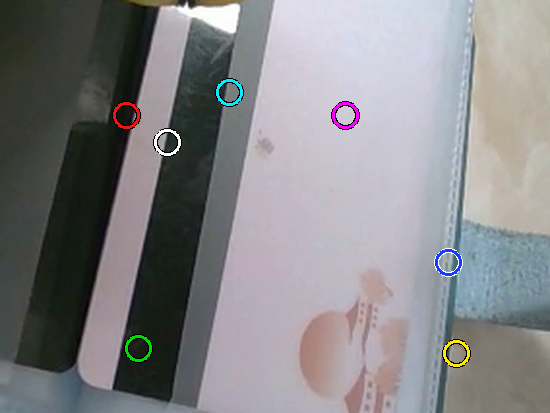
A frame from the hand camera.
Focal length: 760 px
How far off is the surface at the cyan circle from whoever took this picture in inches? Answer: 4.3 inches.
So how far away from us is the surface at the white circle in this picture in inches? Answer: 3.9 inches.
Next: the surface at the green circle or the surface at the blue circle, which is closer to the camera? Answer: The surface at the green circle.
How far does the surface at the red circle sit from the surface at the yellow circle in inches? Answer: 4.0 inches.
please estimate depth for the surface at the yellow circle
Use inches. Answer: 6.6 inches.
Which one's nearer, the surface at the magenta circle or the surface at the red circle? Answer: The surface at the red circle.
